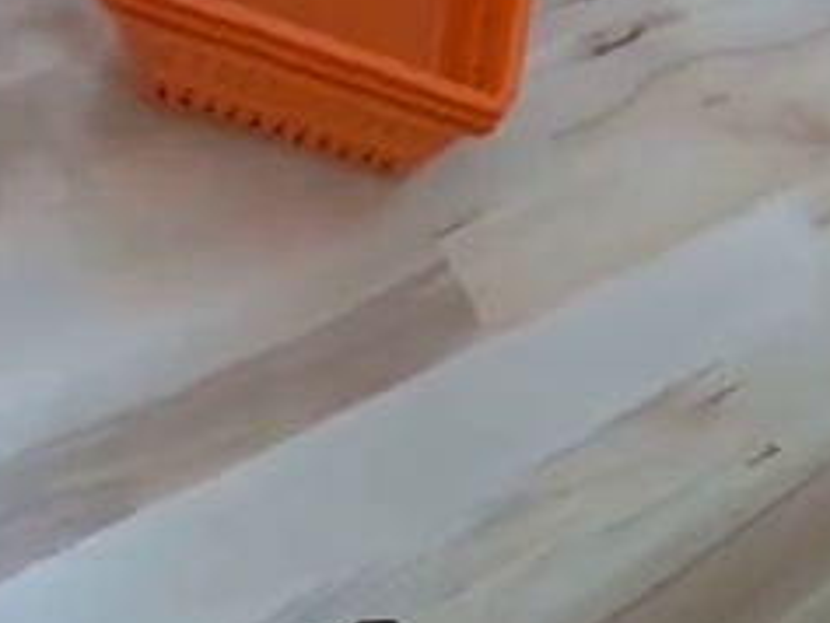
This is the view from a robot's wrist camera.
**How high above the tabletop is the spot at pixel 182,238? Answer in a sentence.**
Its height is 0 centimeters.

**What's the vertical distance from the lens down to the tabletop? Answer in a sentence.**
It's 32 centimeters up.

